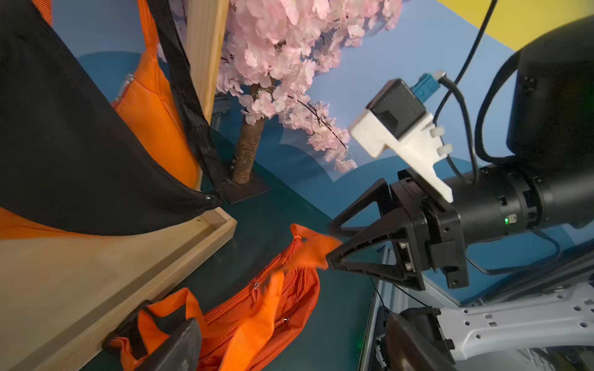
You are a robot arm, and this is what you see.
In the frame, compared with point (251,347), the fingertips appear higher.
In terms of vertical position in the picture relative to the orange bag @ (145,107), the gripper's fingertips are further down.
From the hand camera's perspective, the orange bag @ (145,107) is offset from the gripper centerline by 6.7 cm up.
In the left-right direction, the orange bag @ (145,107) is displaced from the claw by 18.0 cm to the left.
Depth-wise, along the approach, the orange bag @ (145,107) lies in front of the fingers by 21.0 cm.
